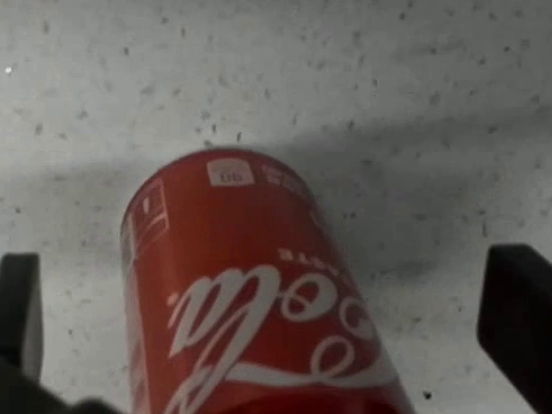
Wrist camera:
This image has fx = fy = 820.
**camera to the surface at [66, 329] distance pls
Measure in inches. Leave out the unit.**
9.4

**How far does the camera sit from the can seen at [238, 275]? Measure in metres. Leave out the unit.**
0.171

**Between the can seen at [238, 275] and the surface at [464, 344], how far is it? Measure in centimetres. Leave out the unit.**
11.8

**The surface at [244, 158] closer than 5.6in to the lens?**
no

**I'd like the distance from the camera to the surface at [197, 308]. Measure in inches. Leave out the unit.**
6.5

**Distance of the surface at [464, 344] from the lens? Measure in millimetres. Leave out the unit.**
267

